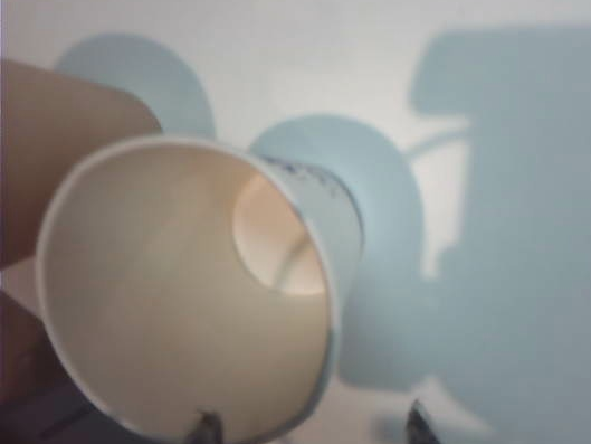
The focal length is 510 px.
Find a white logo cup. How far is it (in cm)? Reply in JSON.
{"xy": [201, 296], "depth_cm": 17.0}
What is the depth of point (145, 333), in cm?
14.3
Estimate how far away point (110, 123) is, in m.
0.172
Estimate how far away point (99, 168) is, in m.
0.119
